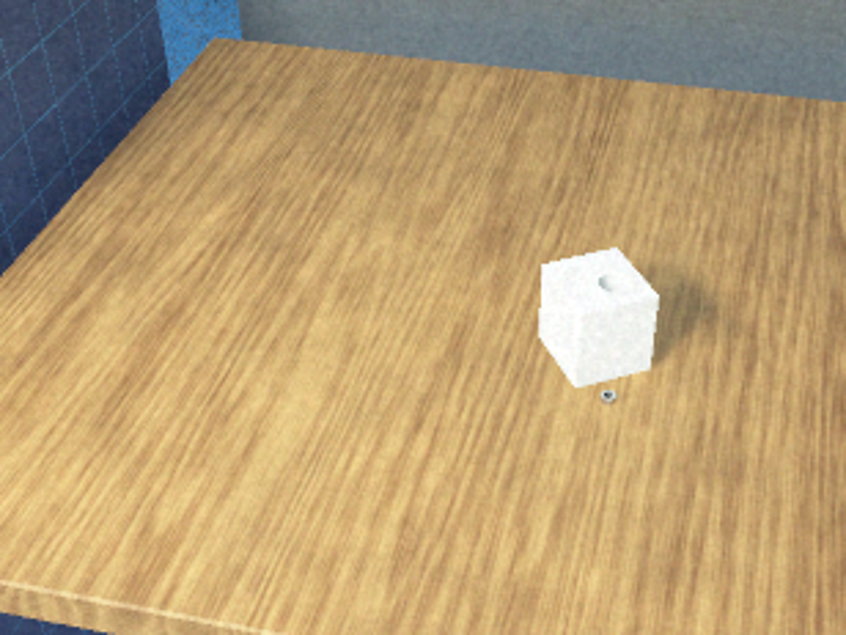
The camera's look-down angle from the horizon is 37 degrees.
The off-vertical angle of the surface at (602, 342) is 0 degrees.
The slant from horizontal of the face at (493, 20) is 90 degrees.
